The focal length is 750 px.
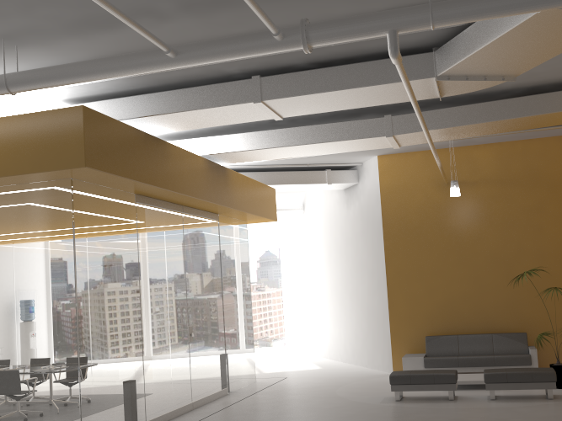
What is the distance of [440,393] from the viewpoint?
1215cm

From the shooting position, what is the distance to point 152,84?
9464 mm

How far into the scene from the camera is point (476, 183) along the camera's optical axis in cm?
1513

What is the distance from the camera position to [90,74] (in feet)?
23.7

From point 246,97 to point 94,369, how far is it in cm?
379

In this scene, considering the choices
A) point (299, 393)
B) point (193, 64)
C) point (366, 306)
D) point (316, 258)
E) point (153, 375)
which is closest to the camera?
point (193, 64)

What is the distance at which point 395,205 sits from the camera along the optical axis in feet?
50.9

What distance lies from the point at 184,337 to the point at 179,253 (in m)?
1.32

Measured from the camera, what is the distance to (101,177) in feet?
29.2

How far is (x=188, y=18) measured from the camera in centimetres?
733

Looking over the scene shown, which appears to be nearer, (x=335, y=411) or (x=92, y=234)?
(x=92, y=234)

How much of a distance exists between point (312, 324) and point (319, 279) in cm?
151

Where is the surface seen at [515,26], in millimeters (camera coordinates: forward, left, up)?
(7062, -2160, 1698)

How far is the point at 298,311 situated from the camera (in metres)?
21.7

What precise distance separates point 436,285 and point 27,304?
885 cm

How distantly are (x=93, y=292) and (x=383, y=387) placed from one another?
6228 mm

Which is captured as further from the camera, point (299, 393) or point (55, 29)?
point (299, 393)

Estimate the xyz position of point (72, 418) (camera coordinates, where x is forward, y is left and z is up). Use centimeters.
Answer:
(853, 243, -242)

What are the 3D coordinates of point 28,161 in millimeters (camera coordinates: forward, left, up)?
(8380, 2867, 559)

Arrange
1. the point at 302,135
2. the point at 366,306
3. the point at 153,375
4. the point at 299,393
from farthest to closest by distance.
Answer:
the point at 366,306 > the point at 299,393 > the point at 302,135 > the point at 153,375

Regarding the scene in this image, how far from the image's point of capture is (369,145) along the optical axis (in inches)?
468

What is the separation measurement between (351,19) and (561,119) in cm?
576

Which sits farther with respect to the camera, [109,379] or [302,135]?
[302,135]
